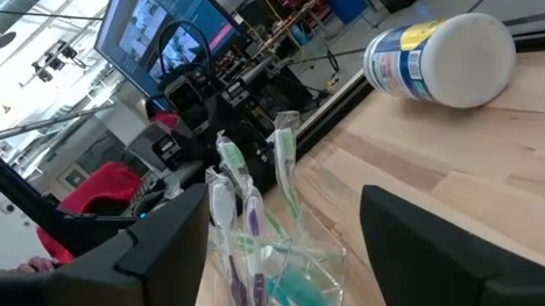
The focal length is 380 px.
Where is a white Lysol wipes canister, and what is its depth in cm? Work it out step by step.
Location: (441, 62)
Edges: (431, 22), (448, 105)
Apparent size = sqrt((448 - 431)^2 + (105 - 22)^2) = 85 px
Physical size: about 10.1 cm
Distance = focal length * physical size / apparent size = 380 * 10.1 / 85 = 45.2 cm
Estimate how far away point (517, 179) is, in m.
0.328
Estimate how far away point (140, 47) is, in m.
1.437
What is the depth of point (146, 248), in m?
0.068
